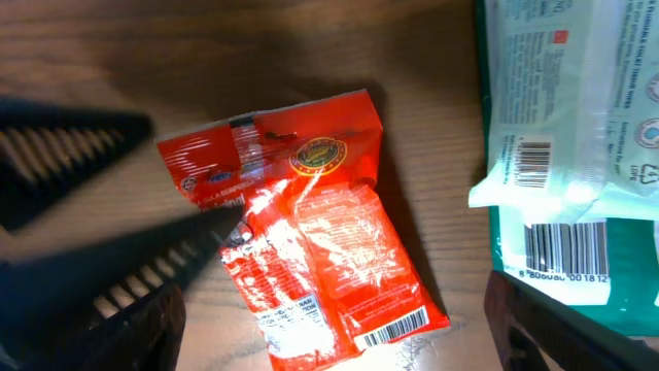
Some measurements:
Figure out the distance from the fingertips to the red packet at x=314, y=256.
8 cm.
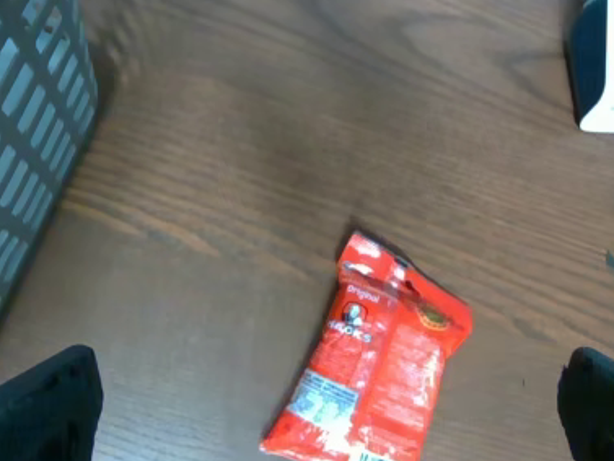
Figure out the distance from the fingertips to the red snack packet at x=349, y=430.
29 cm.
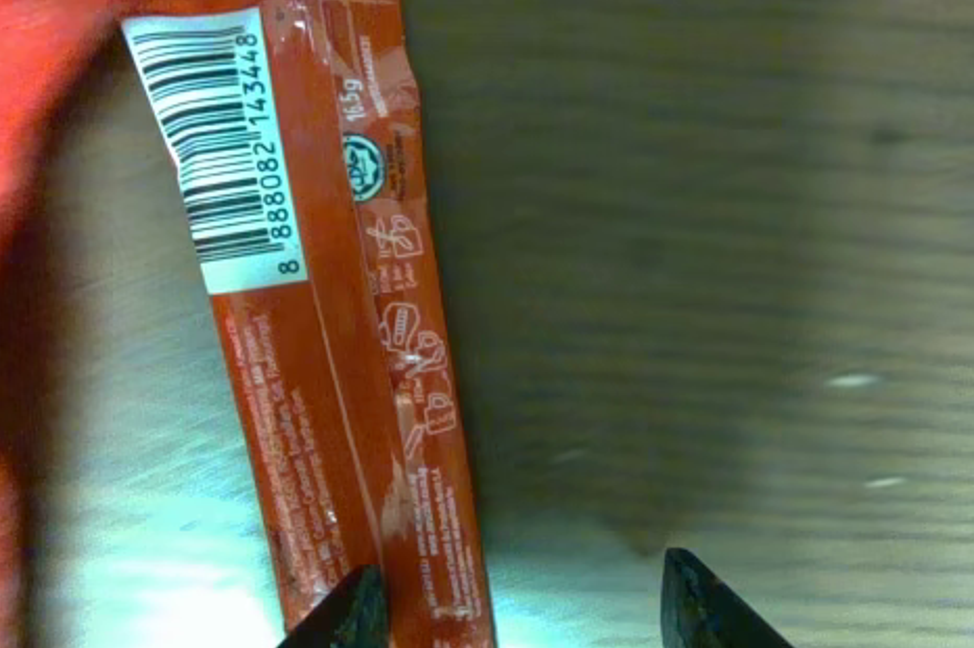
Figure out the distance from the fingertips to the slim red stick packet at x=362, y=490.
3 cm.
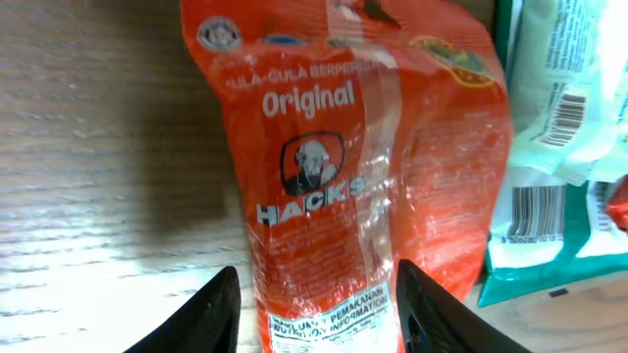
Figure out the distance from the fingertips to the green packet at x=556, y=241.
16 cm.
